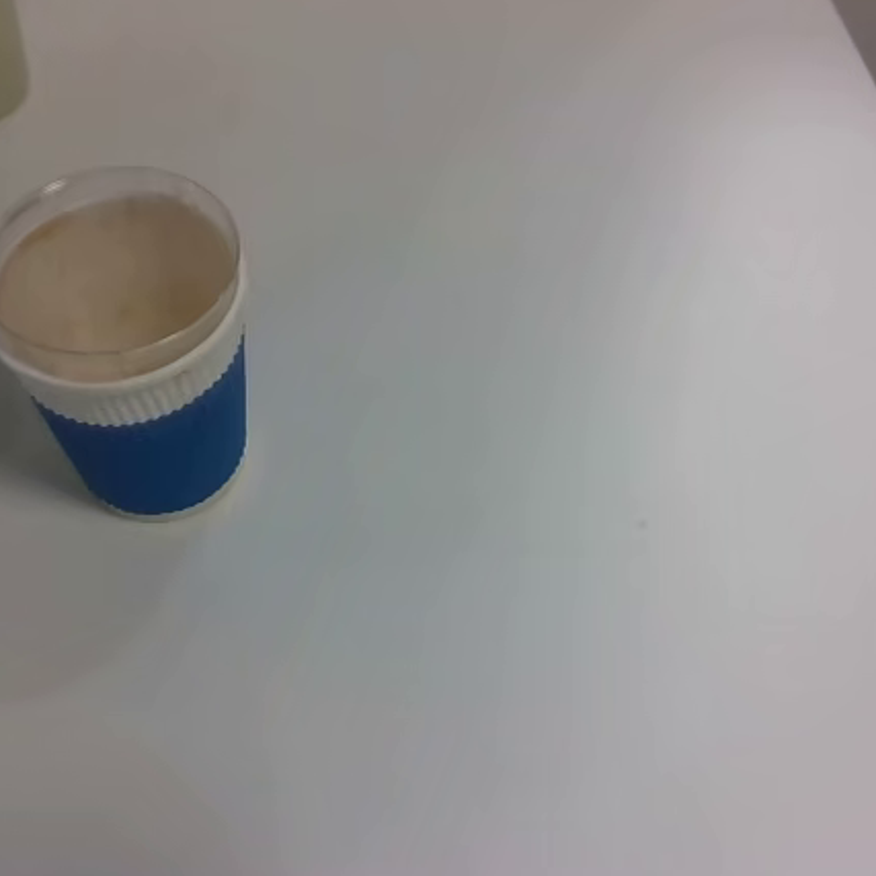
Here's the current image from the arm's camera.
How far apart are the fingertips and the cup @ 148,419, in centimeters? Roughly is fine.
Around 24 centimeters
